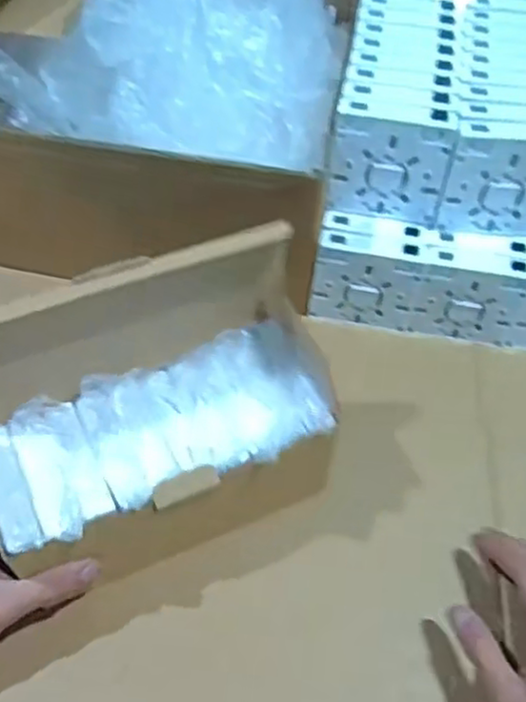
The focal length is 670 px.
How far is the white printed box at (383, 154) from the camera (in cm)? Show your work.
Edges: (329, 150), (446, 180)
True span ≈ 9.3 cm
Span in the image = sqrt((446 - 329)^2 + (180 - 150)^2) = 121 px
Distance from the camera = focal length * true span / span in the image = 670 * 9.3 / 121 = 51.5 cm
